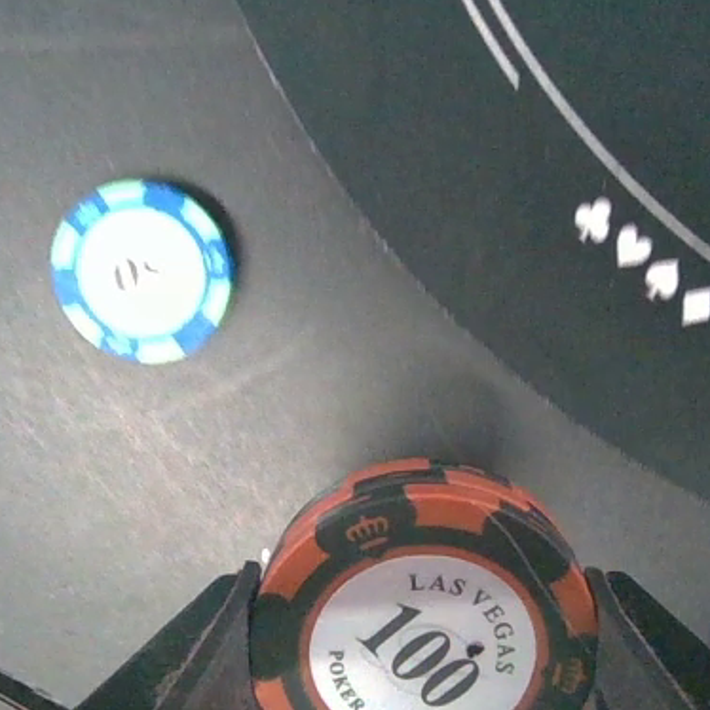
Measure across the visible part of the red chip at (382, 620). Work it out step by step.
True span ≈ 4.0 cm
Edges: (260, 588), (592, 676)
Span in the image = √((592 - 260)² + (676 - 588)²) = 343 px
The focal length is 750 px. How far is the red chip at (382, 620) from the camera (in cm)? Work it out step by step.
Distance from the camera = focal length × true span / span in the image = 750 × 4.0 / 343 = 8.7 cm
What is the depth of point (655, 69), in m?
0.167
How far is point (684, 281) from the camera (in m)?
0.175
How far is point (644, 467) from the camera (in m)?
0.183
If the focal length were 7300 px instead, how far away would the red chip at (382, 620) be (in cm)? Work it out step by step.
Distance from the camera = focal length × true span / span in the image = 7300 × 4.0 / 343 = 85.1 cm
